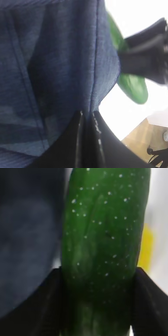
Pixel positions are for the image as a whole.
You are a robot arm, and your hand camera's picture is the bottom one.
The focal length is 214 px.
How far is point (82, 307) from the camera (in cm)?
10.0
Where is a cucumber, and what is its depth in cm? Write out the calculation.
Position in the image: (106, 239)
Endpoints: (62, 239), (139, 249)
Span in pixels = sqrt((139 - 62)^2 + (249 - 239)^2) = 78 px
Real span: about 3.8 cm
Distance from the camera = focal length * real span / span in pixels = 214 * 3.8 / 78 = 10.4 cm
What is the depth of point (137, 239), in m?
0.102
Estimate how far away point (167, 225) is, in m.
0.205
